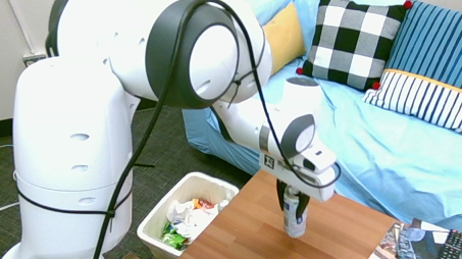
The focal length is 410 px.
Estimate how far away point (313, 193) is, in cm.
89.8
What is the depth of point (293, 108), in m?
0.756
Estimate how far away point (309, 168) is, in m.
0.853
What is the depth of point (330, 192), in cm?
88.5
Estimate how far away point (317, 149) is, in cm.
86.5
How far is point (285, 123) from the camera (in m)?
0.737
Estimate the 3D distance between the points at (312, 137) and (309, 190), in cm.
15.0
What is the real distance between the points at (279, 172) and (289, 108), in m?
0.226
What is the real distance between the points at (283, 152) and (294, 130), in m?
0.047
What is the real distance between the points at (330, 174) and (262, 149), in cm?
17.7
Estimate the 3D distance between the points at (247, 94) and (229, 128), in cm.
22.1
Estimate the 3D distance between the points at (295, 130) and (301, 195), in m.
0.240
